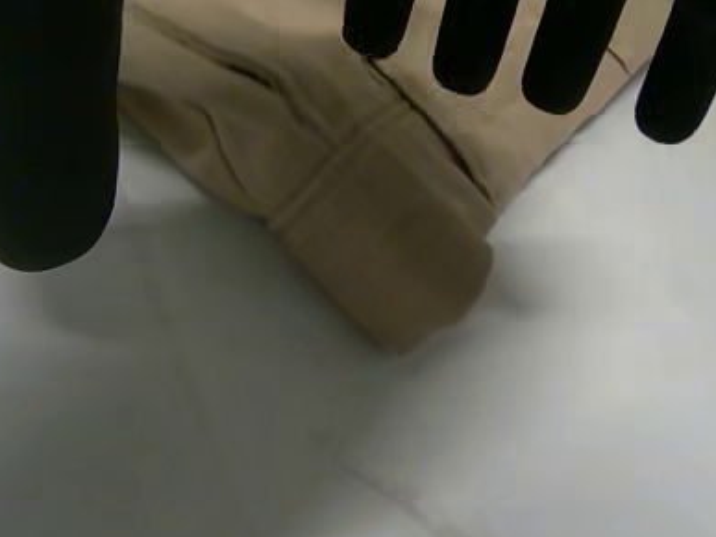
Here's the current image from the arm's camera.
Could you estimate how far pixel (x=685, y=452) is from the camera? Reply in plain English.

From where the picture was taken, pixel (x=685, y=452) is about 20.1 centimetres away.

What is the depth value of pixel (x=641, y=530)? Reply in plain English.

Measured from the camera, pixel (x=641, y=530) is 17.7 centimetres away.

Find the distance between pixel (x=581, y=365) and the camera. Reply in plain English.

The photo places pixel (x=581, y=365) at a depth of 20.0 centimetres.

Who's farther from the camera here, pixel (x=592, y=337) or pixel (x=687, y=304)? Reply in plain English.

Of pixel (x=592, y=337) and pixel (x=687, y=304), the one with the larger depth is pixel (x=687, y=304).

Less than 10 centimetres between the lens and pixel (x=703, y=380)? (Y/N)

N

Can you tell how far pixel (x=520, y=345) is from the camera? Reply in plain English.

Pixel (x=520, y=345) is at a depth of 19.3 centimetres.

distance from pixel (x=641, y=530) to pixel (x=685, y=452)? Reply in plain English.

A straight line from pixel (x=641, y=530) to pixel (x=685, y=452) would be 3.5 centimetres long.

